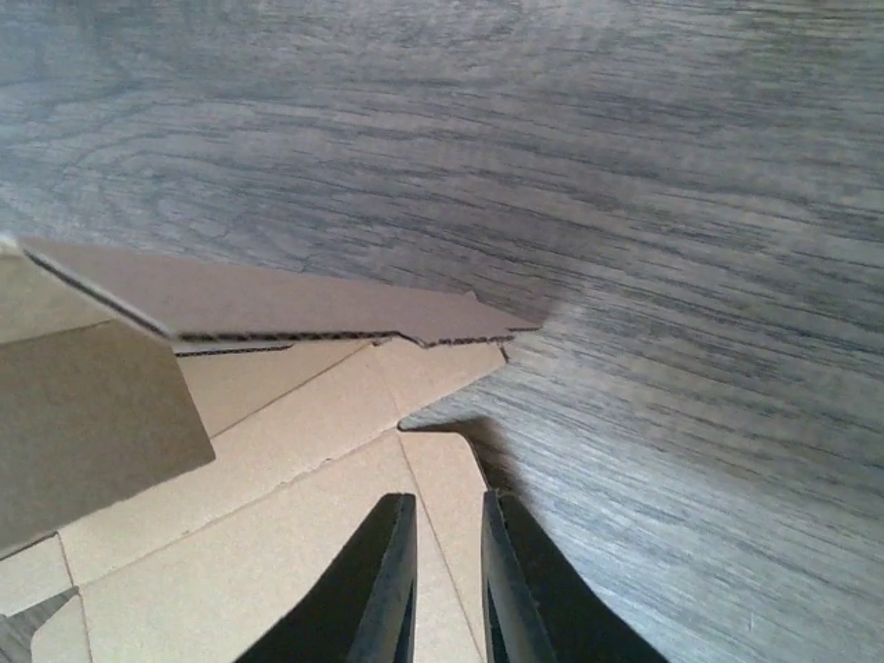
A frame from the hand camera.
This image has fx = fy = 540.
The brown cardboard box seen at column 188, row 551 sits seventeen centimetres from the gripper's fingertips.
